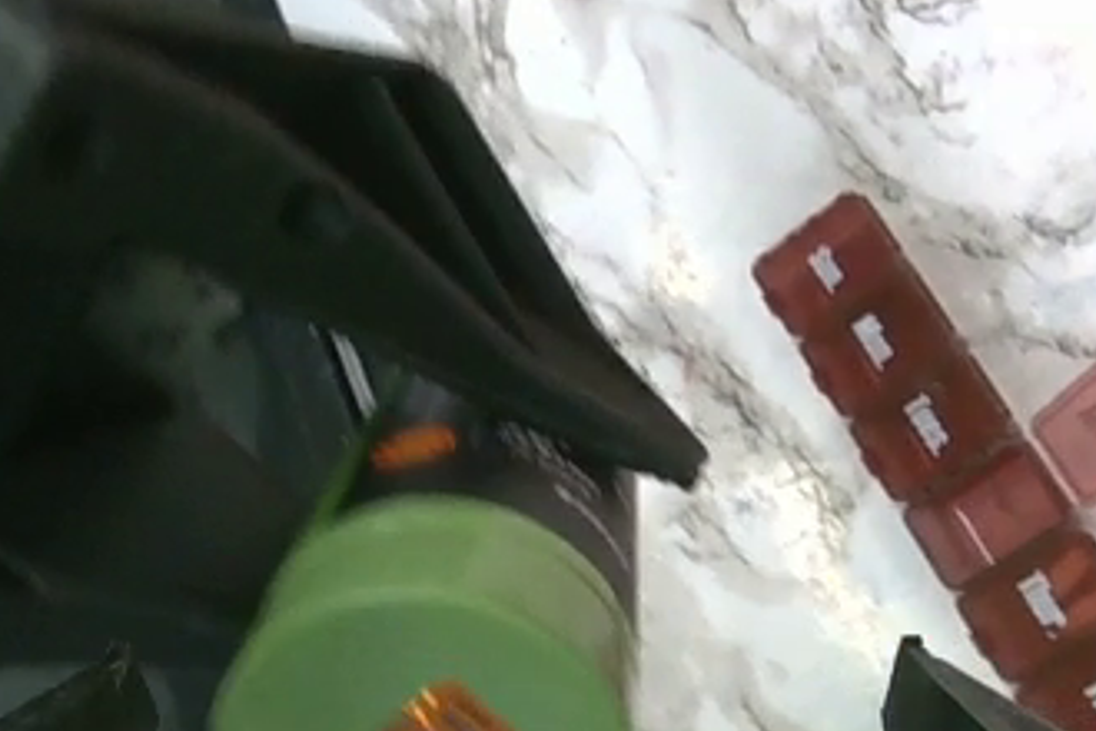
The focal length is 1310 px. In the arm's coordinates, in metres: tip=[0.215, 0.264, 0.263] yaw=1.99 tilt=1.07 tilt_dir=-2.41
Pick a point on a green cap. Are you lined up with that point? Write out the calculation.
Green cap: at (430, 719)
Going straight down, the gripper lands at: (516, 681)
Gap right in the picture ≈ -0.007 m
Gap up in the picture ≈ -0.003 m
Picture right, in the arm's axes = (cos(yaw), sin(yaw)) = (cos(1.99), sin(1.99)) = (-0.407, 0.913)
Picture up, in the arm's axes = (-sin(yaw), cos(yaw)) = (-0.913, -0.407)
Move = gap right × picture right + gap up × picture up = -0.007 × (-0.407, 0.913) + (-0.003) × (-0.913, -0.407) = (0.006, -0.005) m
Target = tip + move = (0.215, 0.264) + (0.006, -0.005) = (0.221, 0.259) m
Distance to move = √(0.006² + (-0.005)²) = 0.008 m
Lined up (within 0.02 m)? 0.008 < 0.02, so yes
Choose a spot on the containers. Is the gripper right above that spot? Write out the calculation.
Containers: at (984, 520)
Going straight down, the gripper lands at: (516, 681)
Gap right in the picture ≈ 0.005 m
Gap up in the picture ≈ 0.039 m
Picture right, in the arm's axes = (cos(yaw), sin(yaw)) = (cos(1.99), sin(1.99)) = (-0.407, 0.913)
Picture up, in the arm's axes = (-sin(yaw), cos(yaw)) = (-0.913, -0.407)
Move = gap right × picture right + gap up × picture up = 0.005 × (-0.407, 0.913) + 0.039 × (-0.913, -0.407) = (-0.038, -0.011) m
Target = tip + move = (0.215, 0.264) + (-0.038, -0.011) = (0.177, 0.253) m
Distance to move = √((-0.038)² + (-0.011)²) = 0.040 m
Lined up (within 0.02 m)? 0.040 ≥ 0.02, so no
